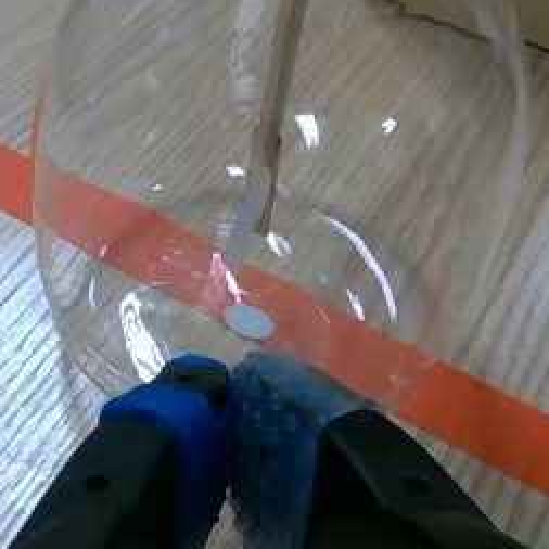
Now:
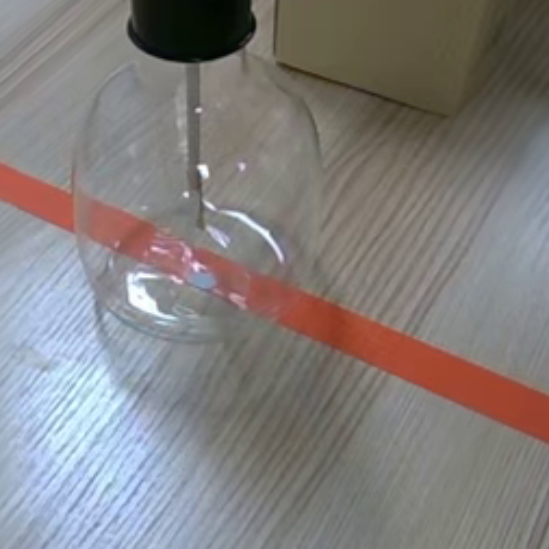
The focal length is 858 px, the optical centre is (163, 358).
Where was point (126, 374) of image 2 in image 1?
hidden
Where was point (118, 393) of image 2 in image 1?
hidden
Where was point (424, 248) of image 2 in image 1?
out of view
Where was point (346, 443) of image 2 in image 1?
out of view
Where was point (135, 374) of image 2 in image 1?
hidden
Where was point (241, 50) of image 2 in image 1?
out of view
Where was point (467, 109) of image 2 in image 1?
out of view
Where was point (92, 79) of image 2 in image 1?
out of view
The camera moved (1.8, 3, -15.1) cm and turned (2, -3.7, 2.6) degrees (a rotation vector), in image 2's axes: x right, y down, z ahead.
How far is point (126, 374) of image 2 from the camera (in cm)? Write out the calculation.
Match in image 1: hidden, so can't triangulate
Depth: about 32.9 cm
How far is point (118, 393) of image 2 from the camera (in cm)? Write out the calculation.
Match in image 1: hidden, so can't triangulate
Depth: about 32.4 cm
